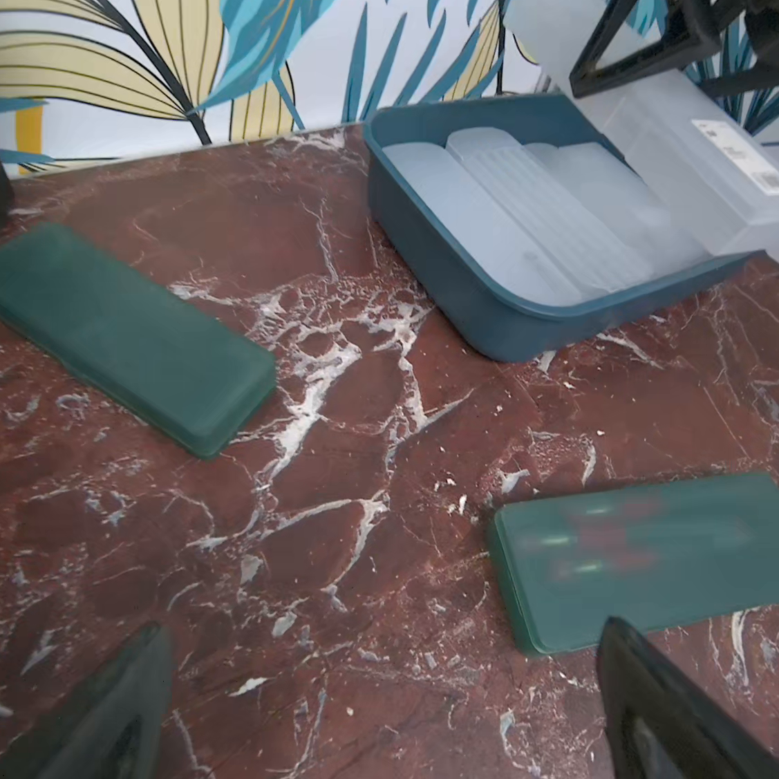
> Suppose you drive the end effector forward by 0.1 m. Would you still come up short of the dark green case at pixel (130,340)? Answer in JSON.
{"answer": true}
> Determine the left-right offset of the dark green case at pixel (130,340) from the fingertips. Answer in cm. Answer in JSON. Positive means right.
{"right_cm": -15.1}
